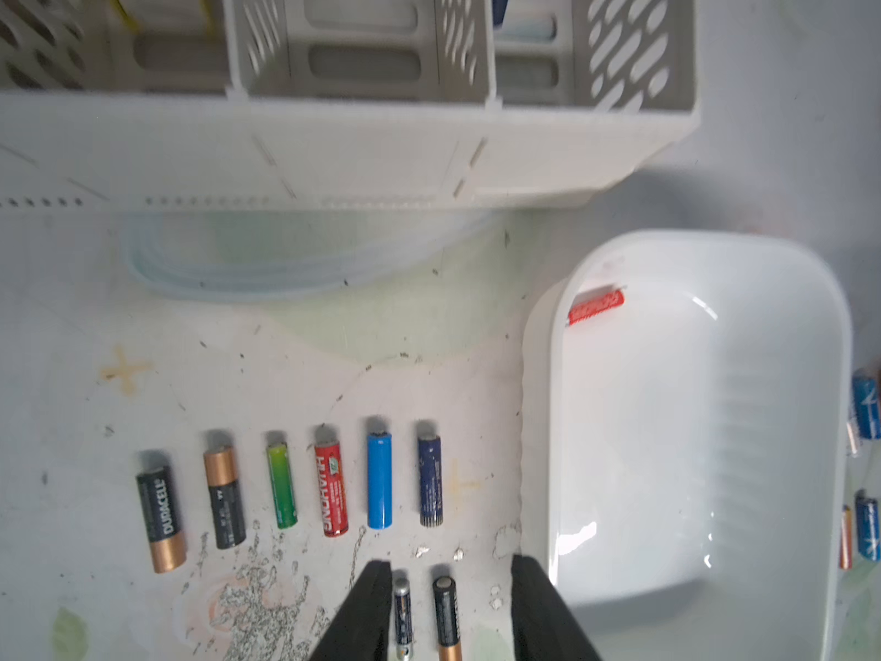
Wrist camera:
left or right for the blue battery at (380, 442) Answer: Left
Which way, and how far, should the hand shift sideways to be centered on the dark battery at (222, 478)? Answer: Left: 11.8 cm
sideways move needed to align with the red battery at (328, 448)? Answer: Left: 6.6 cm
